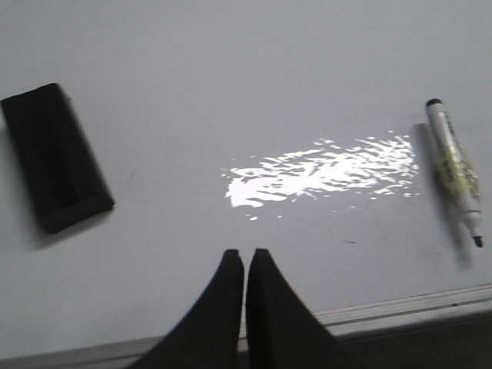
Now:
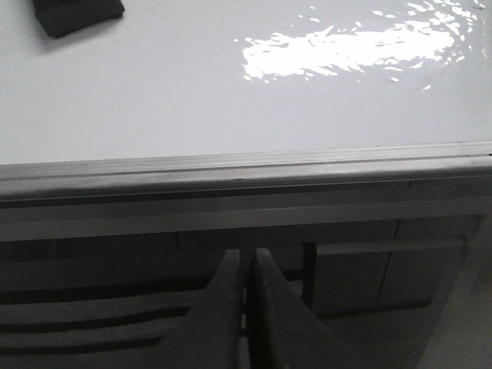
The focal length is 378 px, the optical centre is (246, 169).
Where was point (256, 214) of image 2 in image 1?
out of view
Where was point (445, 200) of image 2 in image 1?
[426, 350]
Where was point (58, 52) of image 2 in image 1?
[54, 246]
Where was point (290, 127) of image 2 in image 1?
hidden
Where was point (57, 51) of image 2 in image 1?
[53, 245]
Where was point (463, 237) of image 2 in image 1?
out of view
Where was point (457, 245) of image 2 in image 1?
out of view
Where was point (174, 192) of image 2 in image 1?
out of view
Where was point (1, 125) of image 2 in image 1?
out of view
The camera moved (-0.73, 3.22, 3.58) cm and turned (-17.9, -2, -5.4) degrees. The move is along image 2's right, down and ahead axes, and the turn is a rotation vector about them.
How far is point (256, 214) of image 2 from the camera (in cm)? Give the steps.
In image 1: out of view, so can't triangulate
Depth ≈ 27.7 cm
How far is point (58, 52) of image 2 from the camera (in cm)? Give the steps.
In image 1: (54, 246)
Lens distortion: small
Without the rotation = (54, 246) rotated by (17.9, 2, 5.4) degrees = (71, 109)
Disparity in y = 109 − 52 = 57 px
Pixels from centre = 109 − 169 = -60 px
Depth = (focal length × move down − pixels from centre × move ahead) / disparity = (378 × 3.22 − (-60) × 3.58) / 57 = (1217.16 − (-214.8)) / 57 = 1431.96 / 57 = 25.1 cm
